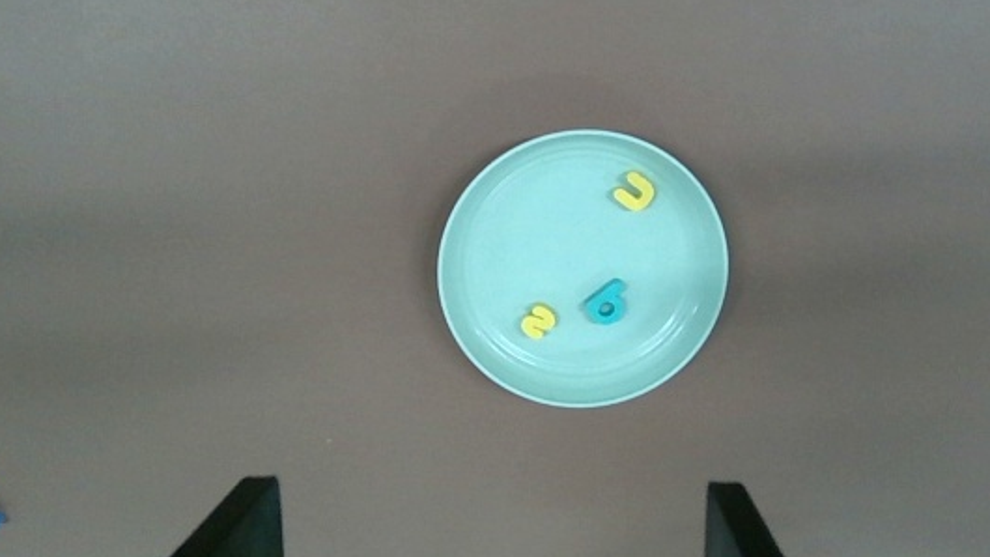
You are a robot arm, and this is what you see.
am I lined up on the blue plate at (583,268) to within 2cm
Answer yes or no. no
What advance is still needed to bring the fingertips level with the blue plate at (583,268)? 35.1cm
